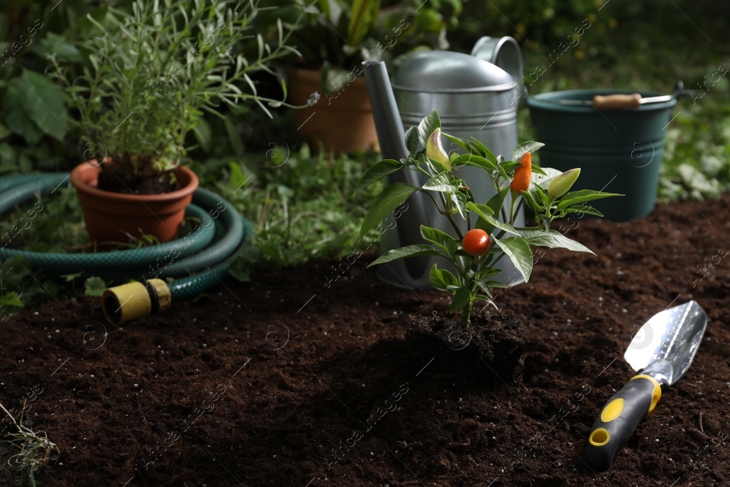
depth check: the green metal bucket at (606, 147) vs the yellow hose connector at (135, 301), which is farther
the green metal bucket

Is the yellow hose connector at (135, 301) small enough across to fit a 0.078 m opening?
yes

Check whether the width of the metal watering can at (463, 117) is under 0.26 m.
yes

